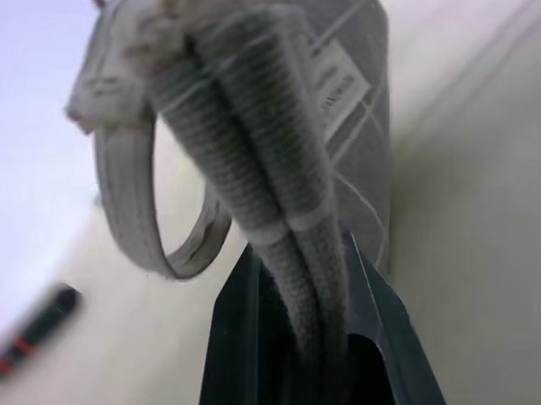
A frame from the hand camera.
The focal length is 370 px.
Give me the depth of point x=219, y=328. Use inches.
Depth: 2.4 in.

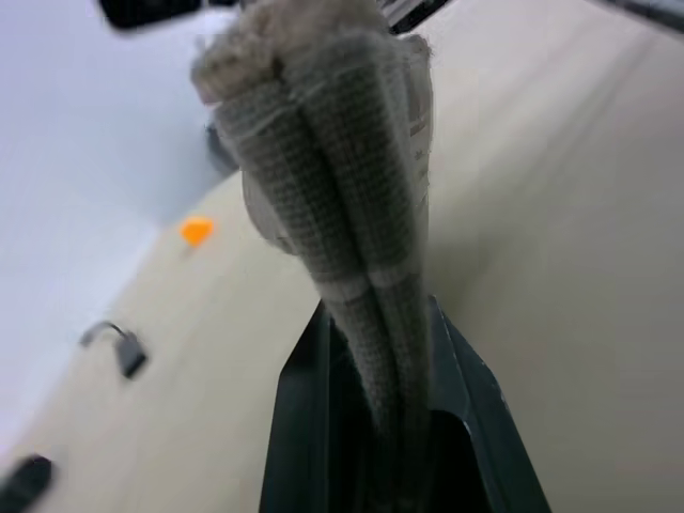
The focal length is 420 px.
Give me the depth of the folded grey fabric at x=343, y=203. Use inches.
Depth: 2.2 in.

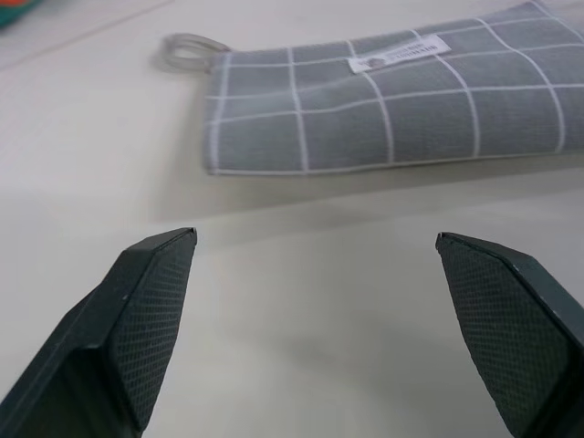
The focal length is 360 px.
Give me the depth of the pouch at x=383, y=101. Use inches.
Depth: 6.7 in.

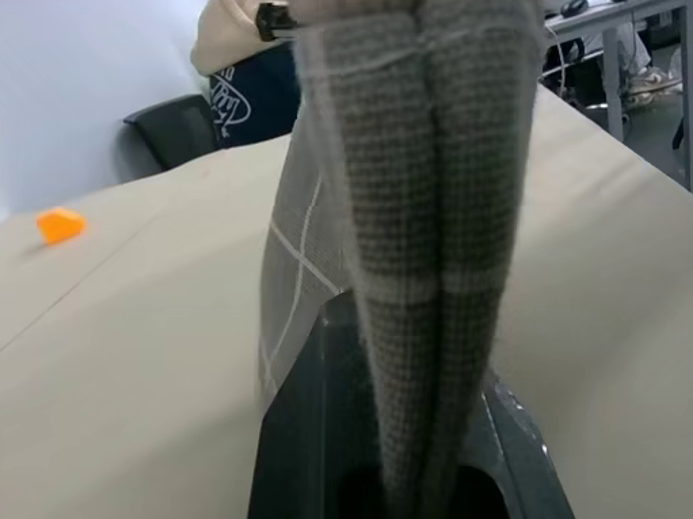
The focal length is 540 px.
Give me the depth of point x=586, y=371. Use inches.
Depth: 6.3 in.

